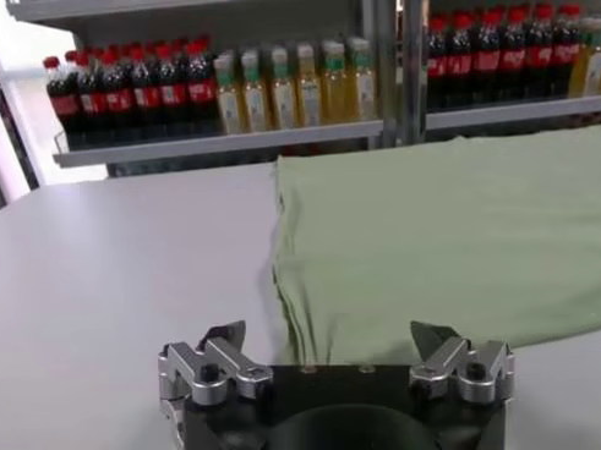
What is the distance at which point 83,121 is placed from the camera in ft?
3.523

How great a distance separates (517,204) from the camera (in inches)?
15.47

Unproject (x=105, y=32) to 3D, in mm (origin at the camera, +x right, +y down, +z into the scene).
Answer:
(-617, -611, 1273)

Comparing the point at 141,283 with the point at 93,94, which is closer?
the point at 141,283

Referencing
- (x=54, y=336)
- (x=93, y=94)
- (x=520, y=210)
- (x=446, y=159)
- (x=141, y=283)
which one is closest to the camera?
(x=54, y=336)

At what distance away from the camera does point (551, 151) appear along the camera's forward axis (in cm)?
50.2

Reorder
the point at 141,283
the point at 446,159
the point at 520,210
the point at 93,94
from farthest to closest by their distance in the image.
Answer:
the point at 93,94 > the point at 446,159 > the point at 520,210 > the point at 141,283

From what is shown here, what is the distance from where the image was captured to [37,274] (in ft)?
1.163

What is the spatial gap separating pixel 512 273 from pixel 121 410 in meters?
0.280

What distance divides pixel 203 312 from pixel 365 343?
0.385ft

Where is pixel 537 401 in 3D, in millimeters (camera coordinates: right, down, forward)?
(130, 96, 214)

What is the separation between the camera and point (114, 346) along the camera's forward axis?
26.8 cm

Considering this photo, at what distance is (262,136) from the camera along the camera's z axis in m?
1.069

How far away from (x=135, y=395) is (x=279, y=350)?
8.7 centimetres

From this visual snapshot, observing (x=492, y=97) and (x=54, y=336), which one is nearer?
(x=54, y=336)

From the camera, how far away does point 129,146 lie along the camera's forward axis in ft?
3.520

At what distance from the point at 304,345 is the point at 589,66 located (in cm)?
122.2

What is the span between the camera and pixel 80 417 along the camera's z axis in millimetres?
220

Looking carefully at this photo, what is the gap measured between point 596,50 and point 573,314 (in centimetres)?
111.7

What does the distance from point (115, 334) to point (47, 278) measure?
0.119 m

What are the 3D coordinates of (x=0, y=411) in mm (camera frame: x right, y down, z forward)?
(-169, 105, 227)

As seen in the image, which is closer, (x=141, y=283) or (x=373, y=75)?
(x=141, y=283)

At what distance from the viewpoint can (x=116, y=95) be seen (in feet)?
3.393
